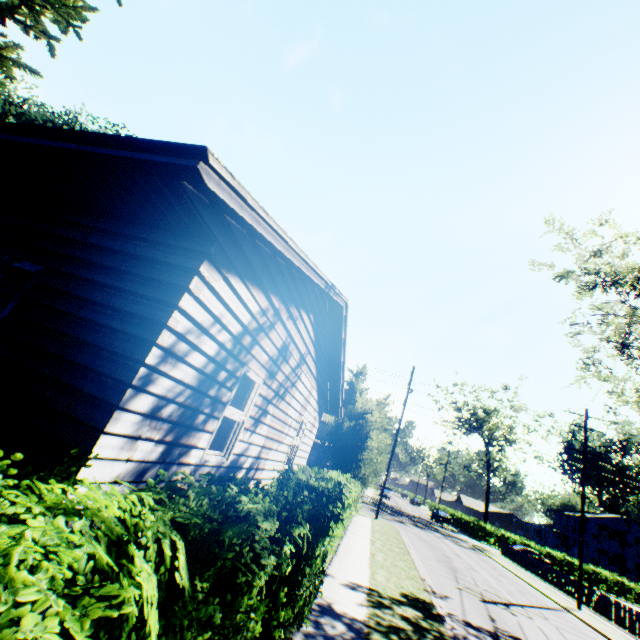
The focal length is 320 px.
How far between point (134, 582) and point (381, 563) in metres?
12.6

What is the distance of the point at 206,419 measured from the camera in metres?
4.69

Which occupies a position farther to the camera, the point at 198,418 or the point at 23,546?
the point at 198,418

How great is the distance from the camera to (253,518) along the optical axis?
2.76 m

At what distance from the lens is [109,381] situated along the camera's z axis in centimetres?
326

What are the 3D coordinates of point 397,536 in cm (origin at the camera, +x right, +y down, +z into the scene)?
(461, 1288, 1903)

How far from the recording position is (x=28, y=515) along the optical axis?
5.17ft

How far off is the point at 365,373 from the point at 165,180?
77458 mm

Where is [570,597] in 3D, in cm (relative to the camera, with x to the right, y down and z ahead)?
(1732, 1919, 2212)

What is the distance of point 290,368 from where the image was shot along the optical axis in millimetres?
7668

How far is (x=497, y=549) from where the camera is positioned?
136 feet

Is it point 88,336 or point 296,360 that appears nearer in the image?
point 88,336

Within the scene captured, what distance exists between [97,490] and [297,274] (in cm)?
510

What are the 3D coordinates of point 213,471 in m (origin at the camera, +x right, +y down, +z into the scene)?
(-1.77, 2.51, 5.30)

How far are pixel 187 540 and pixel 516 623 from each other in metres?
14.4

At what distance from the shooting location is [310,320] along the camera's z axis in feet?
26.9

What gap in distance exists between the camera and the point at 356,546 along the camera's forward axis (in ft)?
41.2

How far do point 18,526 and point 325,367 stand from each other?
32.3 feet

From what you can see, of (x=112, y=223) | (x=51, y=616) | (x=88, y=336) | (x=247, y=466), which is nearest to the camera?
(x=51, y=616)

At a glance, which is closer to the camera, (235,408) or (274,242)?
(274,242)

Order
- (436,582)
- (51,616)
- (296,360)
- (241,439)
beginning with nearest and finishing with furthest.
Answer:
1. (51,616)
2. (241,439)
3. (296,360)
4. (436,582)

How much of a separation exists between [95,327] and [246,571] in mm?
2982

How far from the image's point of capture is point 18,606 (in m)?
1.30
